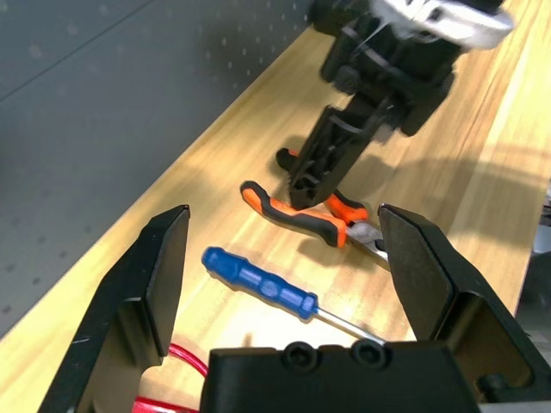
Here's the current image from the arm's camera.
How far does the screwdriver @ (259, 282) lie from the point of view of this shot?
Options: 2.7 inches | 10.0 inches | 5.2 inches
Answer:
10.0 inches
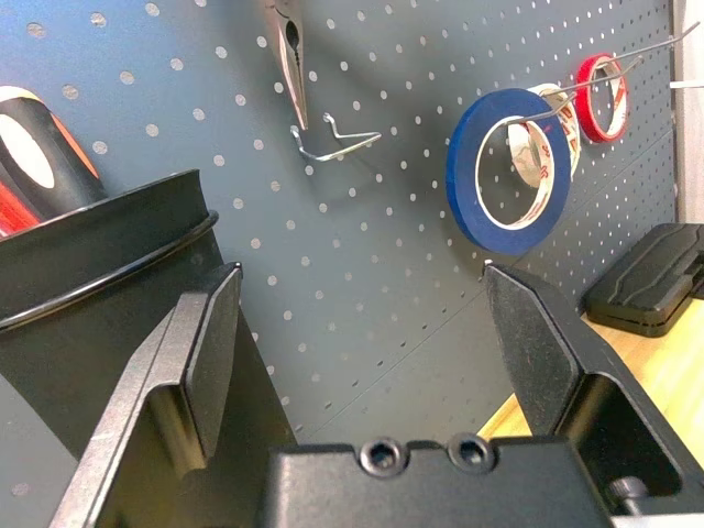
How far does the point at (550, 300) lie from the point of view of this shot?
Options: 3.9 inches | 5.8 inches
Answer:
3.9 inches
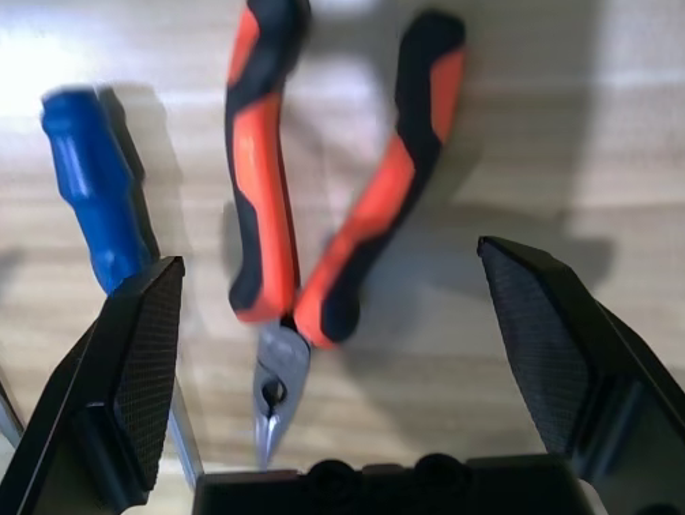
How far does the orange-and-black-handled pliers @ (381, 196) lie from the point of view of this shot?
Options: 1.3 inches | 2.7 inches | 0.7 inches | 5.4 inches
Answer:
5.4 inches
